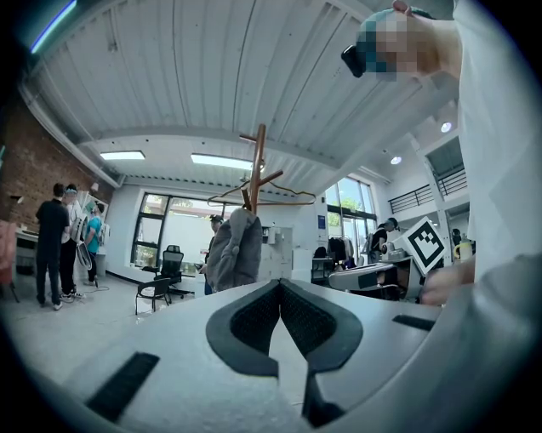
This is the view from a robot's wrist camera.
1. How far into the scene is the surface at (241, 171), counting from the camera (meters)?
2.776
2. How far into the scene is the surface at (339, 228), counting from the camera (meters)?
4.415
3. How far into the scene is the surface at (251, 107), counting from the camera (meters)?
1.379
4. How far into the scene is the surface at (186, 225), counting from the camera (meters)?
3.197
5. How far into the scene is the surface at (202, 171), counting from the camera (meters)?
2.771
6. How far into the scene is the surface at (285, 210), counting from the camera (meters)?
3.773
